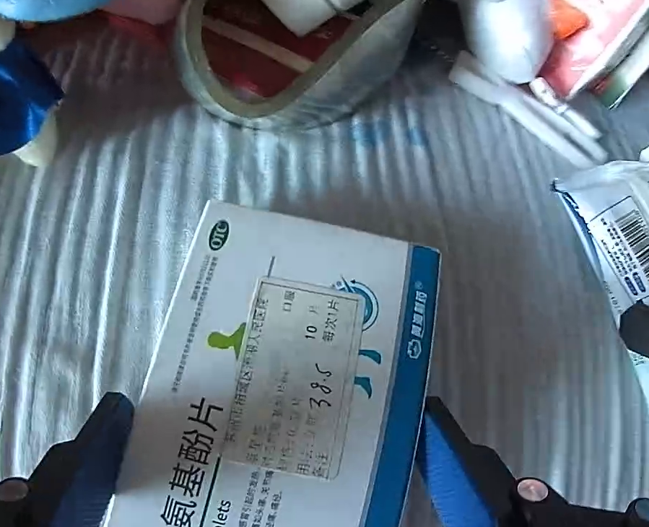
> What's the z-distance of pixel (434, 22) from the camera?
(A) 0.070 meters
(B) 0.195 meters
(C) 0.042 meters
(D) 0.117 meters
B
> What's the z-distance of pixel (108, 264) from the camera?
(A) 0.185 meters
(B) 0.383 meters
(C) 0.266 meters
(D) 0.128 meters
D
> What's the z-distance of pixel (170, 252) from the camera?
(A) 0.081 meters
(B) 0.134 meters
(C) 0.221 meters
B
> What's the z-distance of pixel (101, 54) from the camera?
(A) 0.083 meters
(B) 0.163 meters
B
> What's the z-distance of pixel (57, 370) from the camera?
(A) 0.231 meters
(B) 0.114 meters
B
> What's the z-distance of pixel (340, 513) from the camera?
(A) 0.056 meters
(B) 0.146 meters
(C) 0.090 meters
C
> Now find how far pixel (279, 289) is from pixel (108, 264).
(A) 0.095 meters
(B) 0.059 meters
B
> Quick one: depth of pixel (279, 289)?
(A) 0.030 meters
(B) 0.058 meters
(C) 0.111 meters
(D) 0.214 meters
C
